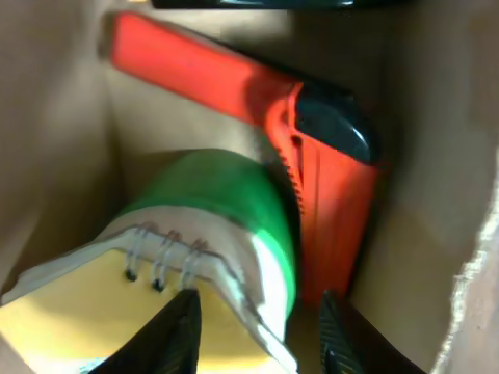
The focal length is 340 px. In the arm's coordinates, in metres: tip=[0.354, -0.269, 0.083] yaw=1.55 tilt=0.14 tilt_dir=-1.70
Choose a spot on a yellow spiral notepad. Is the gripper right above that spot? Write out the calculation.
Yellow spiral notepad: pixel (88, 313)
Where the gripper would land: (264, 242)
Offset right in the picture ≈ -0.052 m
Offset up in the picture ≈ -0.010 m
Picture right, in the arm's axes = (cos(yaw), sin(yaw)) = (cos(1.55), sin(1.55)) = (0.021, 1.000)
Picture up, in the arm's axes = (-sin(yaw), cos(yaw)) = (-1.000, 0.021)
Move = offset right × picture right + offset up × picture up = -0.052 × (0.021, 1.000) + (-0.010) × (-1.000, 0.021) = (0.009, -0.052) m
Goal = tip + move = (0.354, -0.269) + (0.009, -0.052) = (0.363, -0.321) m
Distance to move = √(0.009² + (-0.052)²) = 0.053 m
Lined up (within 0.02 m)? 0.053 ≥ 0.02, so no
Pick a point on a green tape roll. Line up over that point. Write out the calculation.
Green tape roll: pixel (234, 192)
Where the gripper would land: (264, 242)
Offset right in the picture ≈ -0.015 m
Offset up in the picture ≈ 0.010 m
Picture right, in the arm's axes = (cos(yaw), sin(yaw)) = (cos(1.55), sin(1.55)) = (0.021, 1.000)
Picture up, in the arm's axes = (-sin(yaw), cos(yaw)) = (-1.000, 0.021)
Move = offset right × picture right + offset up × picture up = -0.015 × (0.021, 1.000) + 0.010 × (-1.000, 0.021) = (-0.010, -0.015) m
Goal = tip + move = (0.354, -0.269) + (-0.010, -0.015) = (0.344, -0.284) m
Distance to move = √((-0.010)² + (-0.015)²) = 0.018 m
Lined up before moving (within 0.02 m)? 0.018 < 0.02, so yes
